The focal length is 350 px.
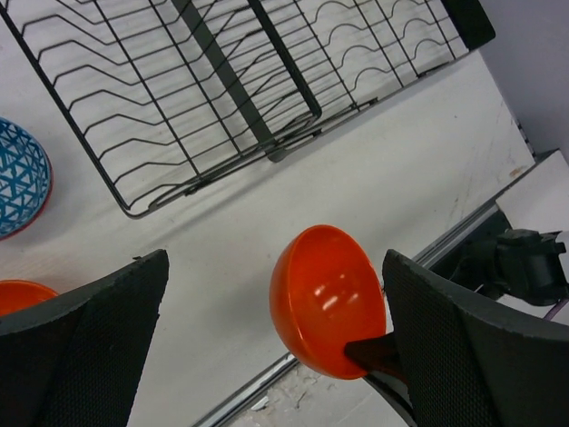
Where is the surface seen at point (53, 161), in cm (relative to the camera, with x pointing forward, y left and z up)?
(38.1, 24.8, 5.6)

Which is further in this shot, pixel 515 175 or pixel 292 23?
pixel 515 175

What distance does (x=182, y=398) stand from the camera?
1.284ft

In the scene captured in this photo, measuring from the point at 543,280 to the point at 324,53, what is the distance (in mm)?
401

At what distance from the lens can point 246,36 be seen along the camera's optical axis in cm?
45.8

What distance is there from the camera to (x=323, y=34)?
50.2 cm

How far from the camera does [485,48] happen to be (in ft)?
2.129

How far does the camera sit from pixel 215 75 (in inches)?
17.61

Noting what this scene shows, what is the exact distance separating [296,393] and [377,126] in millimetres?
384

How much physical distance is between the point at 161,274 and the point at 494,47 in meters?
0.736

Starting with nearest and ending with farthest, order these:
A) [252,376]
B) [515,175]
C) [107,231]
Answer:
[107,231]
[252,376]
[515,175]

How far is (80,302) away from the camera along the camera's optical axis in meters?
0.092

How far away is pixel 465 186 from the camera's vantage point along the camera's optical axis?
56.6 cm

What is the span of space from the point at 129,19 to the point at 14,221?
0.263 meters

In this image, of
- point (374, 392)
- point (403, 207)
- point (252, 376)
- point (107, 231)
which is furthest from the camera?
point (403, 207)

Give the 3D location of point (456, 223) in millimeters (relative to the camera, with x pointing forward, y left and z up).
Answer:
(550, -271, -15)

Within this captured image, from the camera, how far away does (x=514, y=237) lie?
17.16 inches

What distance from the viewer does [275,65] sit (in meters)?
0.471

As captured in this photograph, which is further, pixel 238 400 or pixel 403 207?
pixel 403 207

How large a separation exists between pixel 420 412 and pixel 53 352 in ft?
0.334

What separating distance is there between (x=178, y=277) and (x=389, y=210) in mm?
305

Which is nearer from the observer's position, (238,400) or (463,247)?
(238,400)

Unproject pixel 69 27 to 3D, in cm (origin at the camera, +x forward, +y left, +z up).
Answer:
(40.4, 24.5, 21.1)
